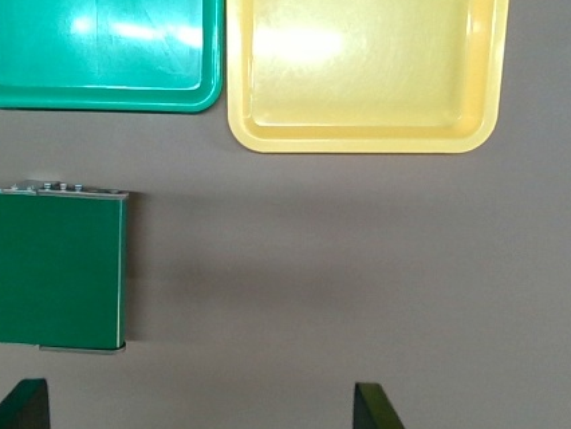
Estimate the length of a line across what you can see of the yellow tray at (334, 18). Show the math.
Actual span ≈ 26.4 cm
Edges: (228, 18), (505, 18)
Apparent span = 505 − 228 = 277 px
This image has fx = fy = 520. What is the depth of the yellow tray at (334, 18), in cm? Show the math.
Distance from the camera = focal length × actual span ÷ apparent span = 520 × 26.4 ÷ 277 = 49.6 cm
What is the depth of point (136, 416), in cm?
59.8
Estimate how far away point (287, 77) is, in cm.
52.4
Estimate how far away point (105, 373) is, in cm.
58.8
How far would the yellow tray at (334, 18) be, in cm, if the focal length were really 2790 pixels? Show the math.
Distance from the camera = focal length × actual span ÷ apparent span = 2790 × 26.4 ÷ 277 = 265.9 cm
